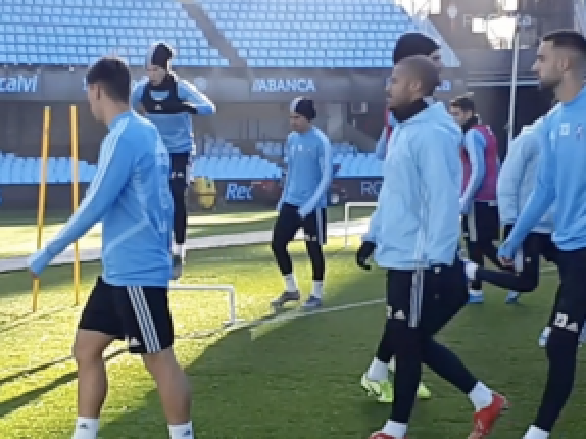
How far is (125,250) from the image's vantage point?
5.23 metres

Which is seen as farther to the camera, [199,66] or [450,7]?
[450,7]

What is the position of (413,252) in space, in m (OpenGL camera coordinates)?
(0.54, -0.15, -5.51)

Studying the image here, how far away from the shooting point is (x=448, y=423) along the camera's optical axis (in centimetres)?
641

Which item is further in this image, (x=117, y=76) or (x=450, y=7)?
(x=450, y=7)

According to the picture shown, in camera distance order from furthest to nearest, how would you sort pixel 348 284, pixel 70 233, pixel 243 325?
1. pixel 348 284
2. pixel 243 325
3. pixel 70 233

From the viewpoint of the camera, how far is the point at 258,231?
2170cm

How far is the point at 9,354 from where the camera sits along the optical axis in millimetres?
8716

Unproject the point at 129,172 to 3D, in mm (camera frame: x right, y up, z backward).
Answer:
(-684, 197, -5166)

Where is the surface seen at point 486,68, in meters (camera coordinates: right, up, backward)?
(5.71, 4.45, -36.41)

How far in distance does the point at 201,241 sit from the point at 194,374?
11398 mm

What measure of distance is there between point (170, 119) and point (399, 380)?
5.02 m

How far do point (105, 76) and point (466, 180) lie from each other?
18.9 feet

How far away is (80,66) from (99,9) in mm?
3473

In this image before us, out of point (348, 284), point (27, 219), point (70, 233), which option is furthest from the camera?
point (27, 219)

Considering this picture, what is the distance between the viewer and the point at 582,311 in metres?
5.34

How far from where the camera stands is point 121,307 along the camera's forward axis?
5.22 metres

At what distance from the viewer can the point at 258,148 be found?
120 ft

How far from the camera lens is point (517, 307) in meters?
11.2

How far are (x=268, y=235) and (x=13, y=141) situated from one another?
15.8m

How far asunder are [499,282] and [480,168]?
165 inches

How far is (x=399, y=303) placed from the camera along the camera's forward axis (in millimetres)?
5586

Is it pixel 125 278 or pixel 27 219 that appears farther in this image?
pixel 27 219
